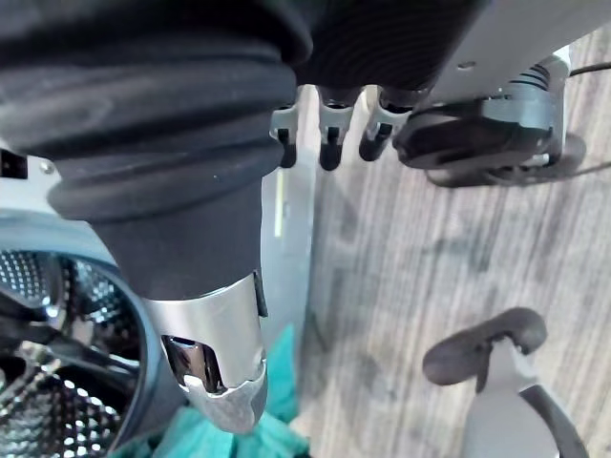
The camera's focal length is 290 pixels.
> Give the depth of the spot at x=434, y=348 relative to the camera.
46.9 cm
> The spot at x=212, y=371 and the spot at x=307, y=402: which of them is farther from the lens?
the spot at x=307, y=402
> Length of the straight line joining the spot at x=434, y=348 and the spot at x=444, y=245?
16.9 cm
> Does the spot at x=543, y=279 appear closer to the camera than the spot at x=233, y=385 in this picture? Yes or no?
no
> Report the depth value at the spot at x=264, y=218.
40.1 cm
